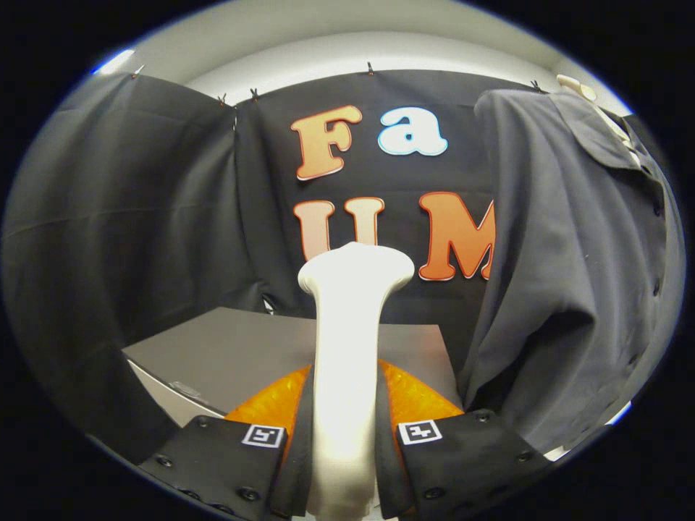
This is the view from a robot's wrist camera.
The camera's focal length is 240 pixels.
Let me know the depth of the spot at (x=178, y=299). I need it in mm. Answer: Approximately 726 mm.
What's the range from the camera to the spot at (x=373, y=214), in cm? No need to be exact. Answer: Approximately 89 cm.
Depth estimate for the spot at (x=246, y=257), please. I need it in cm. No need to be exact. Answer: Approximately 110 cm.
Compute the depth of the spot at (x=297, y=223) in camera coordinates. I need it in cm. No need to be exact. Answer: Approximately 105 cm.
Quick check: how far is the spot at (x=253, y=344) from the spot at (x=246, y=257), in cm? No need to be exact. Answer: Approximately 80 cm.
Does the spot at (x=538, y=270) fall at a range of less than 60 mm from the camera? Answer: No.
